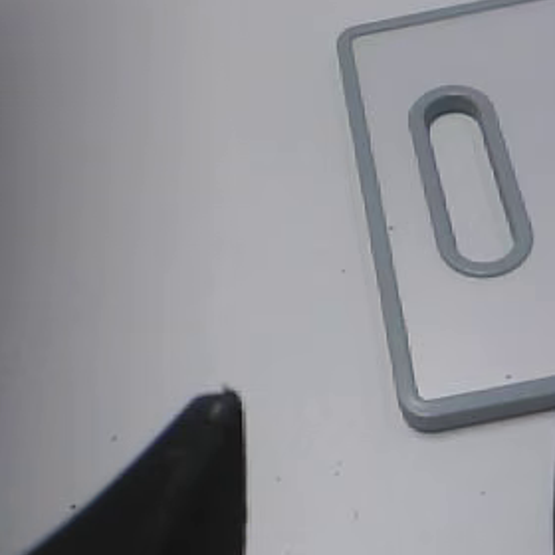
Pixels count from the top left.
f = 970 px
Before I do anything, I need to know how wide the grey handle @ x=444, y=100 is.
1) 21 millimetres
2) 39 millimetres
2) 39 millimetres
